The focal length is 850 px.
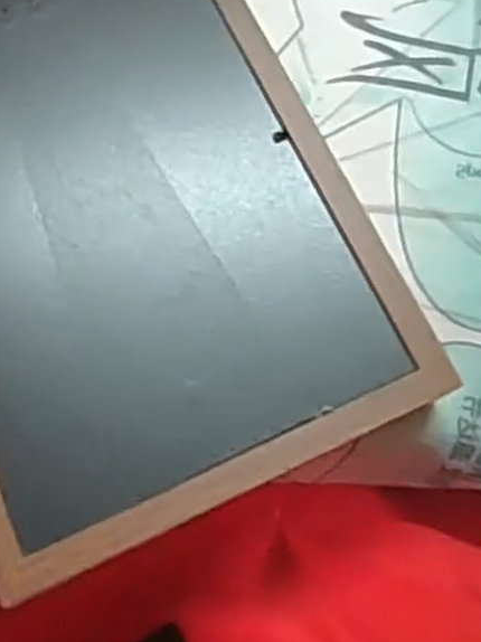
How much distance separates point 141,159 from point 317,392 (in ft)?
0.419

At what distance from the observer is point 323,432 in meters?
0.357

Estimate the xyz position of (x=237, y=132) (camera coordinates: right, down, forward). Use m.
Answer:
(-0.001, -0.087, 0.383)

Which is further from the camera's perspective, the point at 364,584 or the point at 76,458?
the point at 364,584

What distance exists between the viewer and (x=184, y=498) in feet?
1.137

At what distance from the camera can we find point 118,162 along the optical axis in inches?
14.80

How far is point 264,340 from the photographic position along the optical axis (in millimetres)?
360

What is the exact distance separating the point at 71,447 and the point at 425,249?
7.58 inches

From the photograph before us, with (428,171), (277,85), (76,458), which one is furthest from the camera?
(428,171)

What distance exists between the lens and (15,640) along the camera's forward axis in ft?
1.574

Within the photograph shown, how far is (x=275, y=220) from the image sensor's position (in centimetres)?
37.5

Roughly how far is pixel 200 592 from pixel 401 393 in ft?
0.614

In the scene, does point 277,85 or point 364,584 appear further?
point 364,584

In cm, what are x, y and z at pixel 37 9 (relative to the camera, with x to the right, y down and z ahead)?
(-9.9, -15.2, 39.4)

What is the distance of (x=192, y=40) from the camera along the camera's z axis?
39.1 centimetres

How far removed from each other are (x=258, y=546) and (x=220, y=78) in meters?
0.248

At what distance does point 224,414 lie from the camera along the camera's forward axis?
35.4 centimetres

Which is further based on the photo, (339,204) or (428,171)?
(428,171)

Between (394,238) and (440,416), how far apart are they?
86mm

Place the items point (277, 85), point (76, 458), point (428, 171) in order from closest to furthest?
point (76, 458), point (277, 85), point (428, 171)

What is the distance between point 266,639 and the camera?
46.8cm

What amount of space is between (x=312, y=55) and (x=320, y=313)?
0.520 feet

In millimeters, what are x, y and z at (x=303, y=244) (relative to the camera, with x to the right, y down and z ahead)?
(27, -34, 371)
